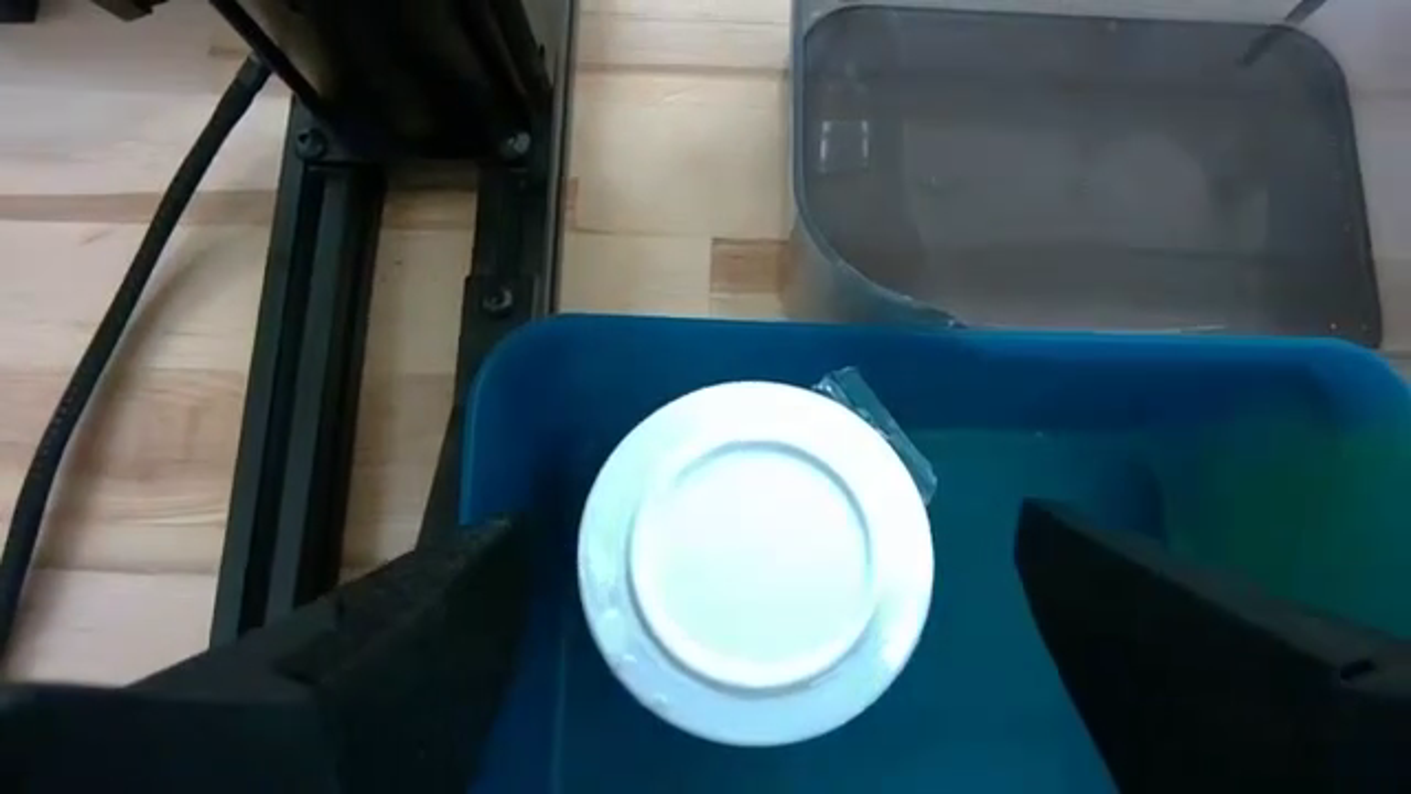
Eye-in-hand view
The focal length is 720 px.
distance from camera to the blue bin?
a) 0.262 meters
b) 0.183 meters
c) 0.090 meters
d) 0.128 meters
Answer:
b
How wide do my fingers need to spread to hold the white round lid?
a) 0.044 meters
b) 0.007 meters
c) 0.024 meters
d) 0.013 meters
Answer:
a
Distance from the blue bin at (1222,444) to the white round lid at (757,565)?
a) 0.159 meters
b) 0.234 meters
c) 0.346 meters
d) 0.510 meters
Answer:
a
